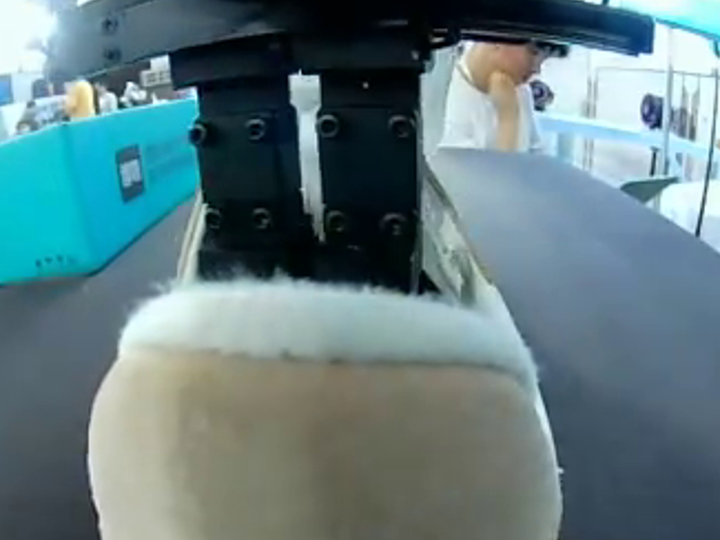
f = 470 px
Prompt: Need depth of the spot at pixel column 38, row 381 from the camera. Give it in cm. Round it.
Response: It's about 22 cm away.

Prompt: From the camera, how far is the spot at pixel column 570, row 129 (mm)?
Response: Depth: 1858 mm.

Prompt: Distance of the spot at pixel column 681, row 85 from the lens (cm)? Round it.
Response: About 284 cm.

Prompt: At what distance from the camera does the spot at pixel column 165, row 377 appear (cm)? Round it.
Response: The camera is 5 cm from the spot at pixel column 165, row 377.

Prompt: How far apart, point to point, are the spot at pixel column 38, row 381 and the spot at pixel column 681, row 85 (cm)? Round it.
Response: Around 407 cm, point to point.

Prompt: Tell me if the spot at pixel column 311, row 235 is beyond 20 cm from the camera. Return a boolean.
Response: false

